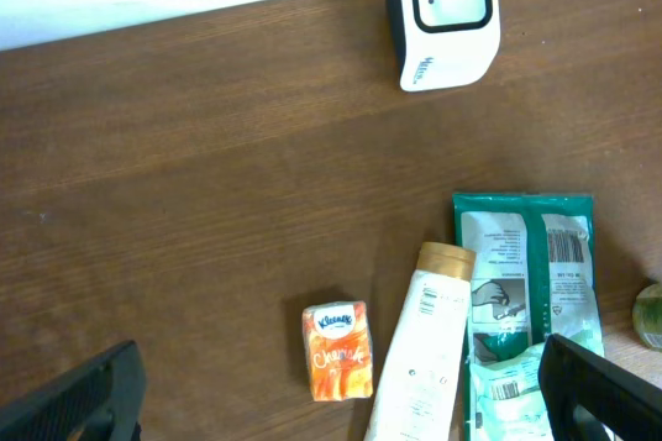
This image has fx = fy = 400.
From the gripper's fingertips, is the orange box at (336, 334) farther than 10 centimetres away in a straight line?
yes

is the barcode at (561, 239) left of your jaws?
no

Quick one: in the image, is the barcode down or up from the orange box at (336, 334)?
up

